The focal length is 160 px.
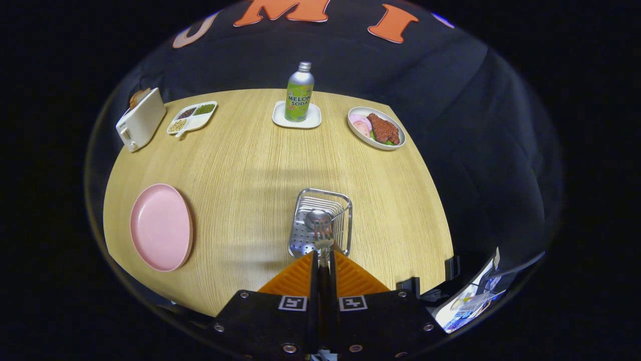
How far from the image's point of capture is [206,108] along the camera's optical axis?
14.47 inches

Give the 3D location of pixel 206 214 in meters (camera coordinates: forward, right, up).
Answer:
(0.255, -0.229, -0.060)

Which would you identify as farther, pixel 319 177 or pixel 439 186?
pixel 439 186

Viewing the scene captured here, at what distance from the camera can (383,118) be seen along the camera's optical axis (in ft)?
1.644

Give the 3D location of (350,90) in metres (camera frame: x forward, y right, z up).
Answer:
(0.599, 0.116, 0.489)

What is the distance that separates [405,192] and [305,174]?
0.833 ft

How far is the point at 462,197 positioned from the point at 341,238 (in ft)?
1.633

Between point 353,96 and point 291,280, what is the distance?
0.778 m

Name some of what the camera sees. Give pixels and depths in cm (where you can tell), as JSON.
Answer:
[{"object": "plate", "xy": [161, 226]}, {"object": "holder", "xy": [345, 215], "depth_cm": 31.5}, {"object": "spoon", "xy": [317, 218], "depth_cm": 27.8}]

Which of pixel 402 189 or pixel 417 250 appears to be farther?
pixel 402 189

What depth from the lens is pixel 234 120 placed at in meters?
0.385

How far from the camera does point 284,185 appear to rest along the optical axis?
32.3 cm

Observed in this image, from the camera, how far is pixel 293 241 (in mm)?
255

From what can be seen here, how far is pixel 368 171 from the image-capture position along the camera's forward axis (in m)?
0.387

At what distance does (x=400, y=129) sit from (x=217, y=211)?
1.900 feet

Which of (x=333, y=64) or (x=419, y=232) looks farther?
(x=333, y=64)

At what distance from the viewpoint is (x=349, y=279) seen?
9.3 cm

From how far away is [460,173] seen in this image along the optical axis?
45.8cm
